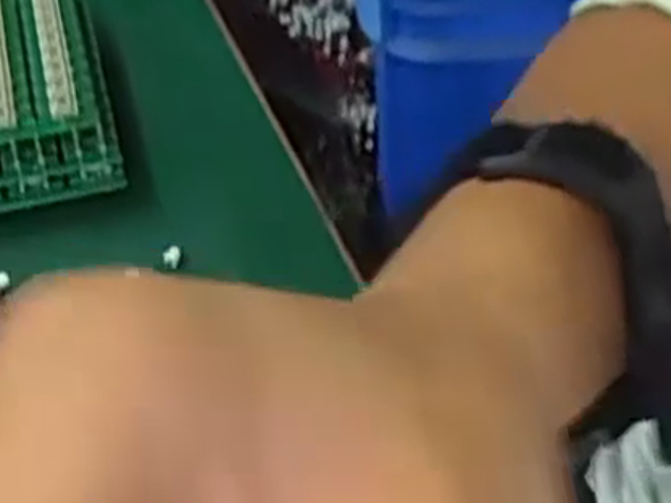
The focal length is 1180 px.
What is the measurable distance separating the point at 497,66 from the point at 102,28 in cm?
20.3

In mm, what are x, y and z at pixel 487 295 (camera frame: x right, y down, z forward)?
(23, 7, 186)

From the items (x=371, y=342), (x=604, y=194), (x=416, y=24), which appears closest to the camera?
(x=371, y=342)

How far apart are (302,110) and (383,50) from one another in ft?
0.921

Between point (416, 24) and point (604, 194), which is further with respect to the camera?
point (416, 24)

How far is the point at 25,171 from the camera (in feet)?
1.101

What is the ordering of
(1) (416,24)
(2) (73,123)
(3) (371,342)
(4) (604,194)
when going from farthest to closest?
(1) (416,24) > (2) (73,123) > (4) (604,194) > (3) (371,342)

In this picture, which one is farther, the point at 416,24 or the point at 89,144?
the point at 416,24

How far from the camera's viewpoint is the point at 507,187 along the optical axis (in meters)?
0.223

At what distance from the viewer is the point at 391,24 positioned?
0.510 m

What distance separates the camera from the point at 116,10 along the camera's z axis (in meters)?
0.392

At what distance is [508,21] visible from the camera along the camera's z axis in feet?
1.637

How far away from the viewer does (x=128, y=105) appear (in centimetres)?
36.3

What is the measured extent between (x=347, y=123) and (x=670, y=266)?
0.616 metres

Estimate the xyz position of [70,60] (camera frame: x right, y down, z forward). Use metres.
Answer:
(-0.078, -0.057, 0.345)

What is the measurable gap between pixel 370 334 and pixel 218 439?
0.086ft

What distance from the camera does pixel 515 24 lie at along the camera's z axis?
500mm

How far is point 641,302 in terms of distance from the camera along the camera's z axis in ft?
0.749

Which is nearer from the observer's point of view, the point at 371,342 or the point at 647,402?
the point at 371,342

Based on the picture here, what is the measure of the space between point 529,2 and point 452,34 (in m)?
0.038

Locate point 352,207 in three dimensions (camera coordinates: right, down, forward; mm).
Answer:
(12, -32, 846)

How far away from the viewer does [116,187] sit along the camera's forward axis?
1.124 ft

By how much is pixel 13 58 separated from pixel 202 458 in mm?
246
